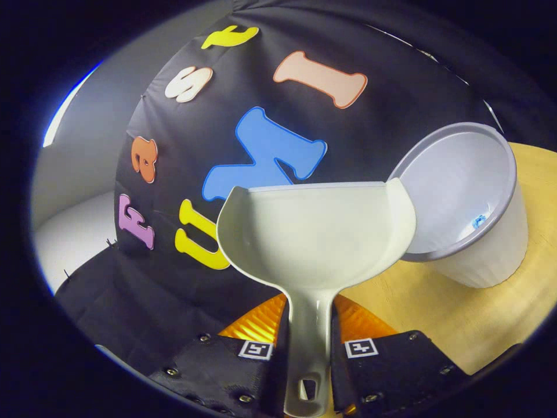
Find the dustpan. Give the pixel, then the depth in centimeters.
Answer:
(313,233), 17.2 centimeters

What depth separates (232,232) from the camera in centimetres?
18.4

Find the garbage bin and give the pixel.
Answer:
(478, 256)

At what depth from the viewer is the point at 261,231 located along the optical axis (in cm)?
18.6

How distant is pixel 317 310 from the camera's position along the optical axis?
0.378 feet

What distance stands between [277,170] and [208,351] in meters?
0.568

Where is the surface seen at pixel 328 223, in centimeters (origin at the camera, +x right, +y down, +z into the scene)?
(4.6, 1.5, 17.3)

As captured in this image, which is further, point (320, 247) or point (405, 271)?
point (405, 271)

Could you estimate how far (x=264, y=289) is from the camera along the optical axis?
2.192ft

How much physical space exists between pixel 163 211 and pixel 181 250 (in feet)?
0.716

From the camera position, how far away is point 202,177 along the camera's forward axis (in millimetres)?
674

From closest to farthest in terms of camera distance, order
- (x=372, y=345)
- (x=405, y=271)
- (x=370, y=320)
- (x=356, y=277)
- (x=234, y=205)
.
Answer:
(x=372, y=345), (x=370, y=320), (x=356, y=277), (x=234, y=205), (x=405, y=271)

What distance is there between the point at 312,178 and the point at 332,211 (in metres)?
0.400

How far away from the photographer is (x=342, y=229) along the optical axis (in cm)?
16.7

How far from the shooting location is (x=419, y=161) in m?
0.253

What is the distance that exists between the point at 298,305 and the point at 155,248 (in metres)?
0.933

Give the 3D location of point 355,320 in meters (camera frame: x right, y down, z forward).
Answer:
(0.044, 0.075, 0.089)

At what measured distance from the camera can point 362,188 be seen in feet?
0.593

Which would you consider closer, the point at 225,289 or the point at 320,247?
the point at 320,247
